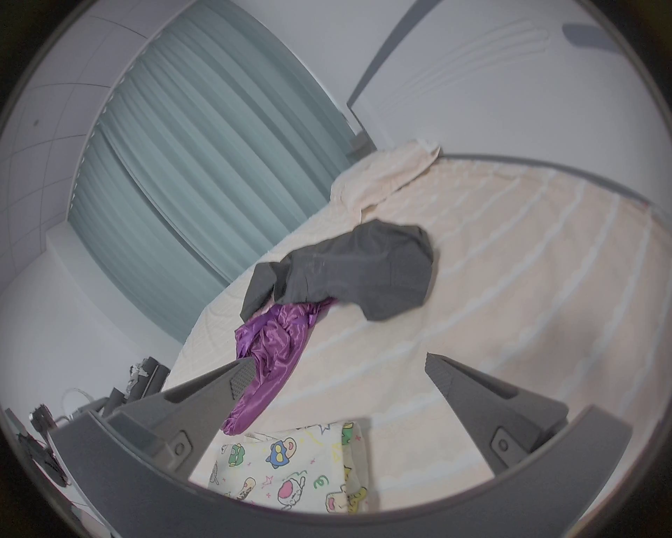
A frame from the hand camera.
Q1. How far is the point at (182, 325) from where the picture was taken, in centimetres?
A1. approximately 190.0 centimetres

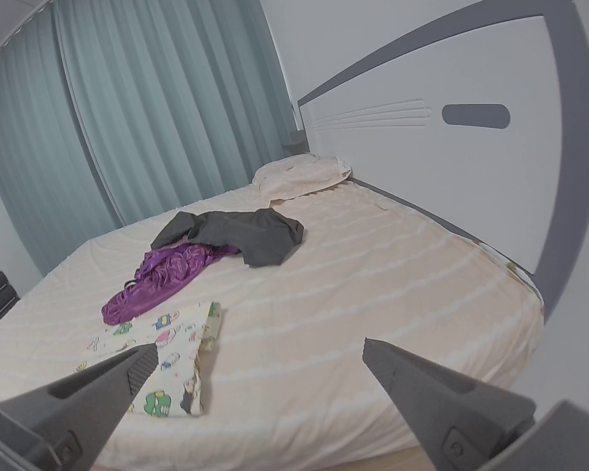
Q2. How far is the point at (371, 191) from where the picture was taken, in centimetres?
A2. approximately 81.1 centimetres

